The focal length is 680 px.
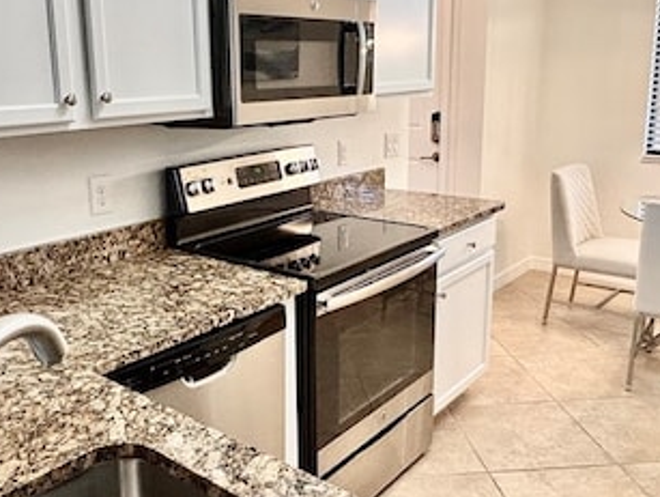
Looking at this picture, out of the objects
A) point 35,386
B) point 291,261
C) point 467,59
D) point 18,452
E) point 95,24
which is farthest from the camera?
point 467,59

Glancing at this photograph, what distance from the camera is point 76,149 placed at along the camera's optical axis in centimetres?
190

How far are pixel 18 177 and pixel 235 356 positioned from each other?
0.77 meters

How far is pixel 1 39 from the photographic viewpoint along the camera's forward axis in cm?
139

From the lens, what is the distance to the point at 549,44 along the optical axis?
479 centimetres

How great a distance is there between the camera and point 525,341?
12.8ft

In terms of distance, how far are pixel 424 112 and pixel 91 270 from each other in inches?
116

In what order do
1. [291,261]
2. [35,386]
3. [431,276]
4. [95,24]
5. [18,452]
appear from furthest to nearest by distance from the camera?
[431,276] > [291,261] > [95,24] > [35,386] > [18,452]

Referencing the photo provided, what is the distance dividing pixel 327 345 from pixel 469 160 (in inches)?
105

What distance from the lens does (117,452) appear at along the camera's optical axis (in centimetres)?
107

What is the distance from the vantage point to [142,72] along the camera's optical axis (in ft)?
5.60

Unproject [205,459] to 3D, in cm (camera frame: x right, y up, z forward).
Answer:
(-19, -32, 102)

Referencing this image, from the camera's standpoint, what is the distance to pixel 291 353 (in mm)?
1922

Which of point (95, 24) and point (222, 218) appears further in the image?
point (222, 218)

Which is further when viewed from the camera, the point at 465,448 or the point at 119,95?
the point at 465,448

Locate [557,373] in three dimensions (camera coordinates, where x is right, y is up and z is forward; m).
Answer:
(1.13, -0.62, 3.51)

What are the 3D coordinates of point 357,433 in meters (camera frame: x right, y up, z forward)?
(0.08, -0.60, 2.22)

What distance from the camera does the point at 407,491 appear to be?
8.30 ft

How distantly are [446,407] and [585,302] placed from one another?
1.95 metres

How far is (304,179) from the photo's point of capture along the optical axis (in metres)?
2.60

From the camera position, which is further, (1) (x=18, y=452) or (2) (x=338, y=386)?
(2) (x=338, y=386)

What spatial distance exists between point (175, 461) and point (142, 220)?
1232 millimetres

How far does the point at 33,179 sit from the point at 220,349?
2.37ft
